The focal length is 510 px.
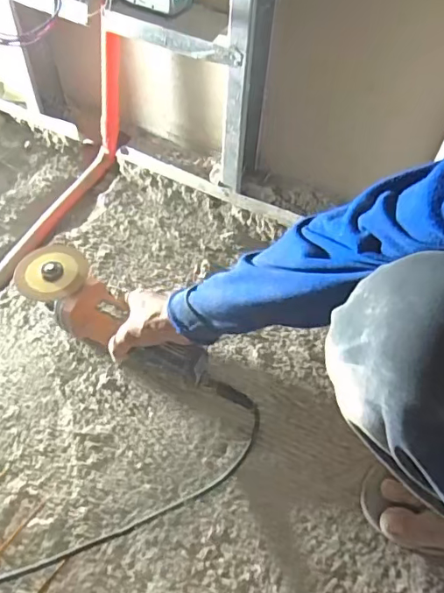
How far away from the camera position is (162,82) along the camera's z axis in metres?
0.784

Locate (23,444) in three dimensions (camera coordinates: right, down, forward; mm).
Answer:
(-240, 172, 627)

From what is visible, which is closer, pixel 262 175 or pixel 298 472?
pixel 298 472

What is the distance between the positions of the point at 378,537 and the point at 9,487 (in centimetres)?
41.0

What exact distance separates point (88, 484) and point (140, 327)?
0.186 metres

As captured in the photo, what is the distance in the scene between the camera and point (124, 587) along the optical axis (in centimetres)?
56.3

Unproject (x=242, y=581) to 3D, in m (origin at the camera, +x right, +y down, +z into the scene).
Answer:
(0.018, 0.283, 0.569)

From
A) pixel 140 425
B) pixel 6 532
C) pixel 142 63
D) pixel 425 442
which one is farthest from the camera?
pixel 142 63

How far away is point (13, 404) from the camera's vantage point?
0.653m

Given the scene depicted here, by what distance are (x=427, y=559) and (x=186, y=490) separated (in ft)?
0.845

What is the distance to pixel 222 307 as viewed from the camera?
0.508 meters

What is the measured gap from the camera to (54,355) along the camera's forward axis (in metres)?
0.691

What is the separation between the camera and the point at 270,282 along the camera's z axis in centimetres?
45.4

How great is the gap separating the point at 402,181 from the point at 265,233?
46.1 cm

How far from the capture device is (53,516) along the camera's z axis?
589 millimetres

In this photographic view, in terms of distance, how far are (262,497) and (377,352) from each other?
38.0cm

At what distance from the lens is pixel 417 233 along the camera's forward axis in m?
0.312

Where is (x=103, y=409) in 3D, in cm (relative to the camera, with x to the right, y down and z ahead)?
(-14.9, 13.6, 65.3)

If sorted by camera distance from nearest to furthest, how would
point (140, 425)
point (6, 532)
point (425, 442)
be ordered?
point (425, 442) < point (6, 532) < point (140, 425)

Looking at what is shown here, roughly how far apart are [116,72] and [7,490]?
1.985 ft

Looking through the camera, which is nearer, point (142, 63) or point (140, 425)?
point (140, 425)

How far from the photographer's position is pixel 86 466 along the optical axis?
616 mm
